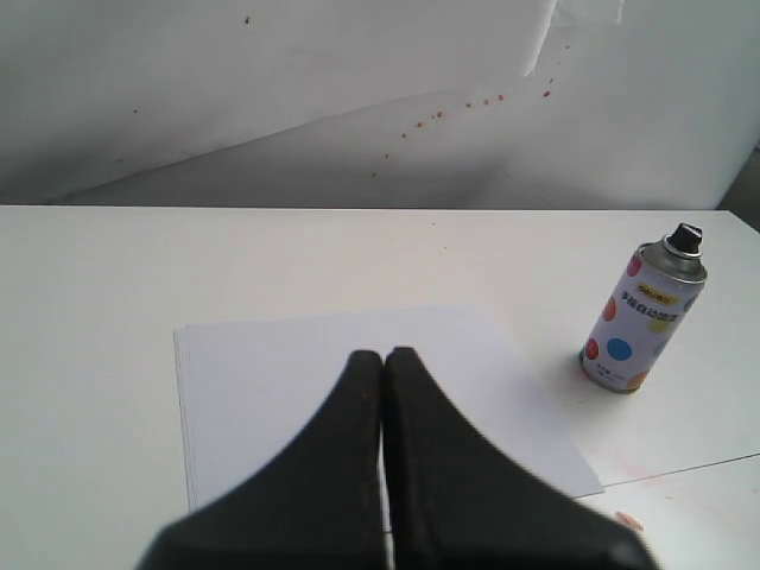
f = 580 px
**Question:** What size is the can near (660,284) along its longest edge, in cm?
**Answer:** The overall length of the can near (660,284) works out to 16.4 centimetres.

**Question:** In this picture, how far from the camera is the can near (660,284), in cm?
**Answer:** In this image, the depth of the can near (660,284) is roughly 48.1 centimetres.

